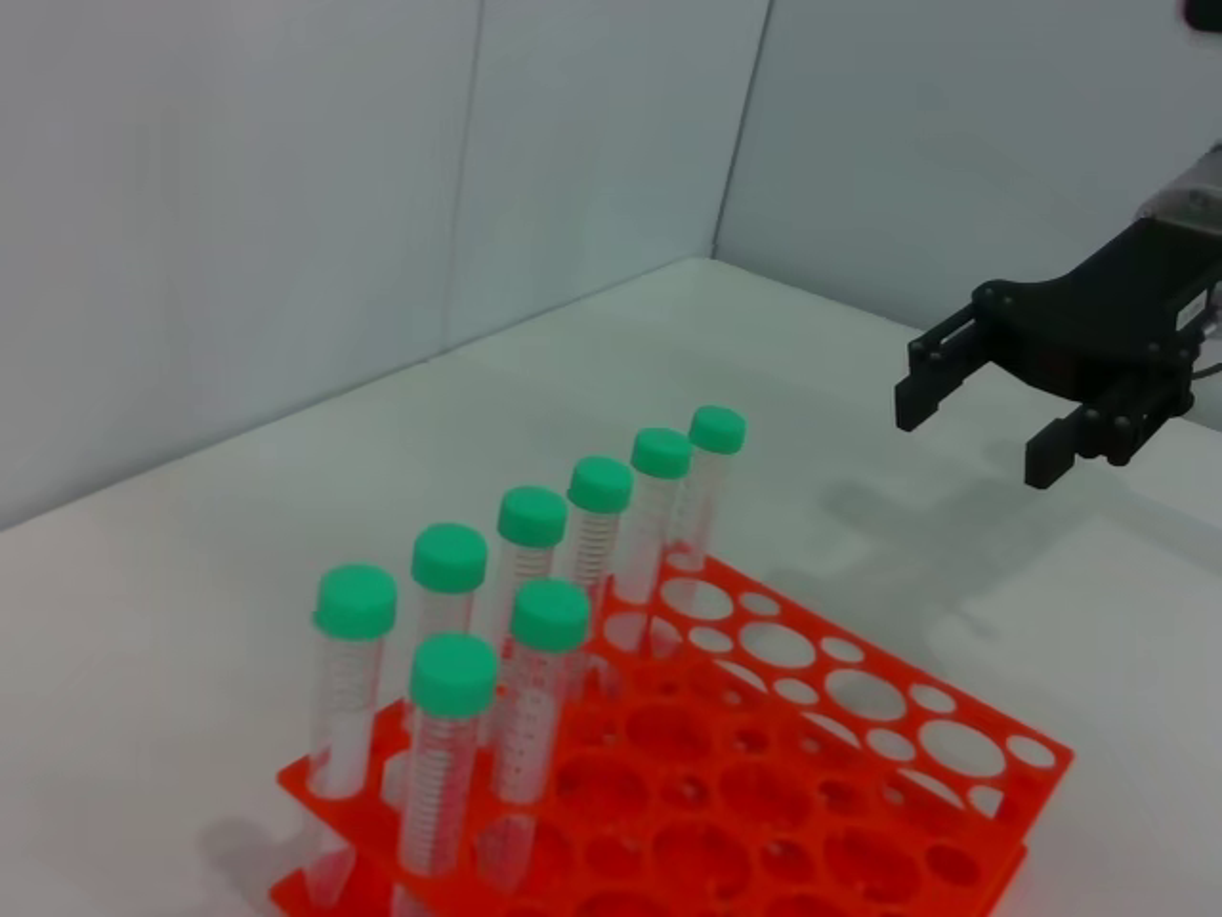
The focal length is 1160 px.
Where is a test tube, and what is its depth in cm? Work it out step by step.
Position in the image: (718, 428)
Edge pixels: (684, 564), (724, 406)
Apparent size = sqrt((724 - 684)**2 + (564 - 406)**2) = 163 px
Actual size ~ 6.1 cm
Distance = focal length * actual size / apparent size = 1160 * 6.1 / 163 = 43.4 cm
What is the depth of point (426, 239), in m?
0.64
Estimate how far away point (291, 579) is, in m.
0.47
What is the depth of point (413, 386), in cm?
64.5
